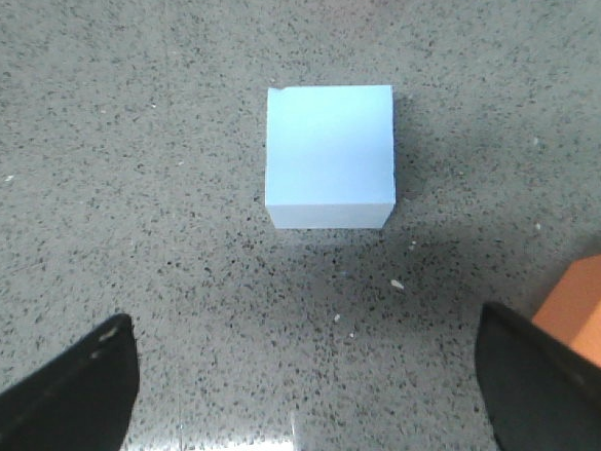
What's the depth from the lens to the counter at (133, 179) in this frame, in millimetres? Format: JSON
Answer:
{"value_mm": 300}
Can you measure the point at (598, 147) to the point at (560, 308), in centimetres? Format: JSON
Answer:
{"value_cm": 11}
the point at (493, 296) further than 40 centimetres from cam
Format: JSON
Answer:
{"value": false}
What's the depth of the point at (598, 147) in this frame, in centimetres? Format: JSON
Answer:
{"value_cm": 30}
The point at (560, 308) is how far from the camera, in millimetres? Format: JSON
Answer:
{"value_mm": 250}
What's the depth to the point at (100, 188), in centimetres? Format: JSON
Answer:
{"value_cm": 30}
